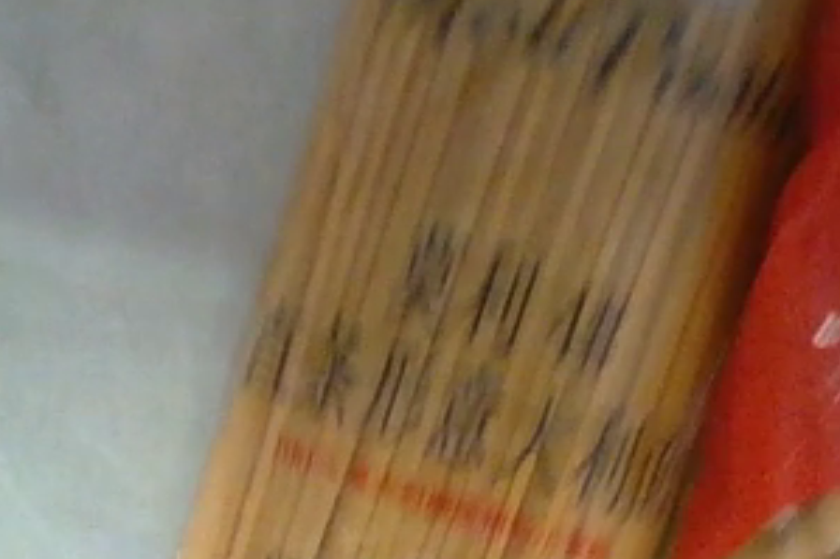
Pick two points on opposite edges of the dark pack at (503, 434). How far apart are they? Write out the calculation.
Actual span ≈ 7.0 cm
Edge pixels: (244, 357), (680, 488)
Span in pixels = √((680 − 244)² + (488 − 357)²) = 455 px
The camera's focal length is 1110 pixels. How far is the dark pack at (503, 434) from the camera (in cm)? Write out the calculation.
Distance from the camera = focal length × actual span / span in pixels = 1110 × 7.0 / 455 = 17.1 cm
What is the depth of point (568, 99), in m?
0.155
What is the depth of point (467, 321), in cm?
16.2
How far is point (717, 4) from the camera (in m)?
0.152
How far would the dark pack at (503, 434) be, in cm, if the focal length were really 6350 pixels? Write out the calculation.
Distance from the camera = focal length × actual span / span in pixels = 6350 × 7.0 / 455 = 97.7 cm
